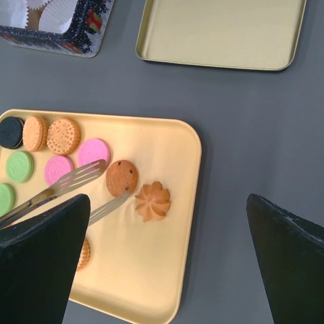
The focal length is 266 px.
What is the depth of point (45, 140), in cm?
34.1
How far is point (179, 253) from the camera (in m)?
0.281
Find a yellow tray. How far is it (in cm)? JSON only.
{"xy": [167, 270], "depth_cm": 28.3}
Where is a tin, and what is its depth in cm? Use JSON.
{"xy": [89, 27], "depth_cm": 32.1}
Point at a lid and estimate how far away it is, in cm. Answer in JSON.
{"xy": [221, 30], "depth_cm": 29.3}
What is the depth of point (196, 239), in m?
0.279
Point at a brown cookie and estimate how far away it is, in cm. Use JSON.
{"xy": [122, 177], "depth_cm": 30.4}
